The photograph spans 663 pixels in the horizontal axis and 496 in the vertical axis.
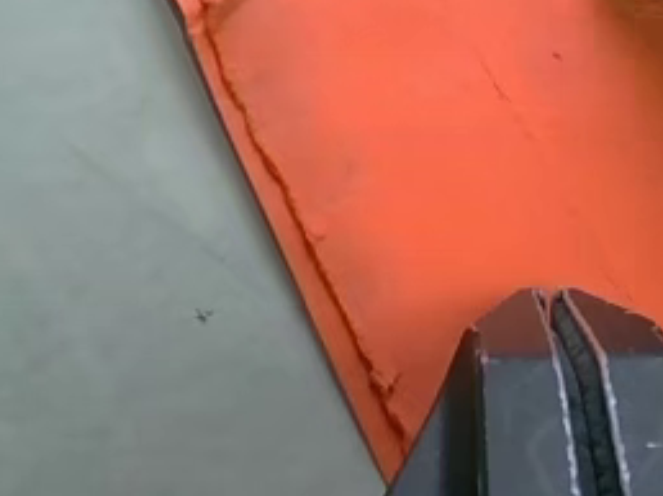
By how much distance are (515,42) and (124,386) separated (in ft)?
0.208

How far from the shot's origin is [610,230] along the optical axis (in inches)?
4.50

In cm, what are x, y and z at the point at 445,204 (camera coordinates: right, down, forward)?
(1.3, -0.5, 11.1)

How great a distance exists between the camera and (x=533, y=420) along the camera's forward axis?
71 mm

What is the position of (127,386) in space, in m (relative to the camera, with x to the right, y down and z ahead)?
(-0.018, 0.013, 0.096)

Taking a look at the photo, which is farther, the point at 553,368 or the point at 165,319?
the point at 165,319

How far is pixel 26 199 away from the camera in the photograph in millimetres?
104

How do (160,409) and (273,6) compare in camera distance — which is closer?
(160,409)

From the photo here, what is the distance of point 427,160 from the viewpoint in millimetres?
113

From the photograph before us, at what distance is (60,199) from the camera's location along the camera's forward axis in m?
0.104

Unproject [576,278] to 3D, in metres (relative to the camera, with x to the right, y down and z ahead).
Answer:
(0.027, 0.003, 0.110)

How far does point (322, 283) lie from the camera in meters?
0.104

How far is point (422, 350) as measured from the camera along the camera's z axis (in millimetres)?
103

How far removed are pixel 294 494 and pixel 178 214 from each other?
0.031 meters

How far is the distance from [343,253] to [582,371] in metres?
0.034

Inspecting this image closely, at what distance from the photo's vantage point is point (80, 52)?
0.113 m

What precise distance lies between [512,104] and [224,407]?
0.050m

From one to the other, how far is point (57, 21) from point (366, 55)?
34 millimetres

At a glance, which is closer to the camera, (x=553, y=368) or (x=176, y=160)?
(x=553, y=368)

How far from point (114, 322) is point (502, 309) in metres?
0.036

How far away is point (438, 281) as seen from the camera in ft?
0.350
